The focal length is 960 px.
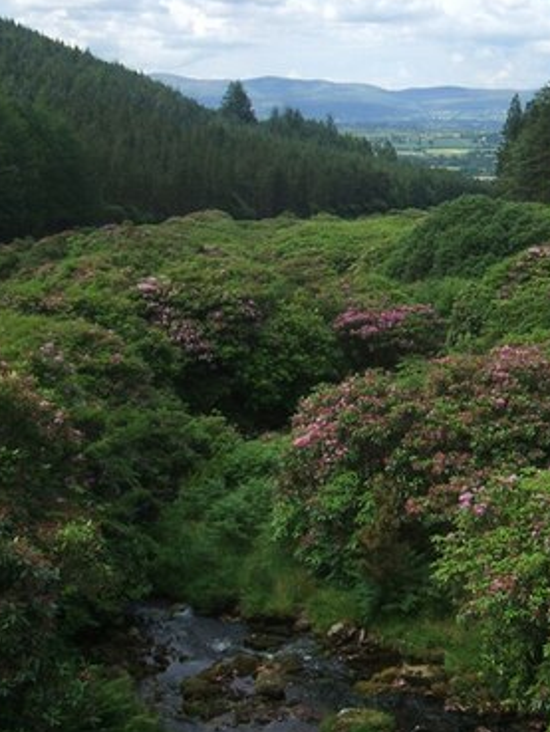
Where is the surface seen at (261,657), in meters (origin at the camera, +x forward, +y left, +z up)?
(15.99, 0.22, -4.78)

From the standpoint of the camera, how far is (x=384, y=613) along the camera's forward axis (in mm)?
16590

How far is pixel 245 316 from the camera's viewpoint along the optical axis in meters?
27.2

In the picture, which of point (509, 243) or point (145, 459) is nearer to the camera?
point (145, 459)

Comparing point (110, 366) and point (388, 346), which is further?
point (388, 346)

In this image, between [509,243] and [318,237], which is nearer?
[509,243]

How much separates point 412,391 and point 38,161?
52.4 m

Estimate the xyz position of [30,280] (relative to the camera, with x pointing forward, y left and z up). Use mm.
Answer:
(30285, 7630, 2685)

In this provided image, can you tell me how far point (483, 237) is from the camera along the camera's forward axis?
3561 centimetres

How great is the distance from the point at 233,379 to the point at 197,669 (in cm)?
1209

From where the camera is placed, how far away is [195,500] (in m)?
20.4

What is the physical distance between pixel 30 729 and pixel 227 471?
1263 centimetres

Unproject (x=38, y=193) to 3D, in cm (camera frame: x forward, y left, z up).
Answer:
(6517, 1596, 1171)

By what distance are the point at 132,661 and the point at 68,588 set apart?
5.81 m

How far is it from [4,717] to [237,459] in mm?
13046

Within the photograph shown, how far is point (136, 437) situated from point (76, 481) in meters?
4.16

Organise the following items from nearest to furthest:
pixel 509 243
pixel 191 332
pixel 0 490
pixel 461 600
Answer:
pixel 0 490
pixel 461 600
pixel 191 332
pixel 509 243

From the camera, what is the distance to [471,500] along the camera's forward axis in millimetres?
15130

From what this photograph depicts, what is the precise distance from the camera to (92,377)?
20958 mm

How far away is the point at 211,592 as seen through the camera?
1816 cm

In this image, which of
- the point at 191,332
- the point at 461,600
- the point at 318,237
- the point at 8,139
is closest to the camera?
the point at 461,600

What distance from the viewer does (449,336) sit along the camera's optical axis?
28742 mm

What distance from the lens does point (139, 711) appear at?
1227cm
